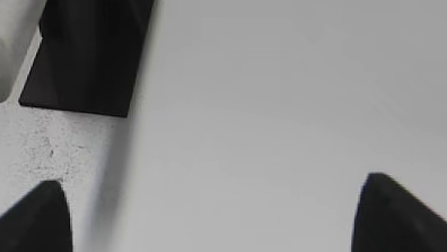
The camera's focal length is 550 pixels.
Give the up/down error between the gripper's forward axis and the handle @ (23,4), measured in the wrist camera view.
0.009 m up in the wrist view.
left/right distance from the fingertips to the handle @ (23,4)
From here, 0.088 m left.
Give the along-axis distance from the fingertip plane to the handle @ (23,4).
0.160 m along the approach axis.
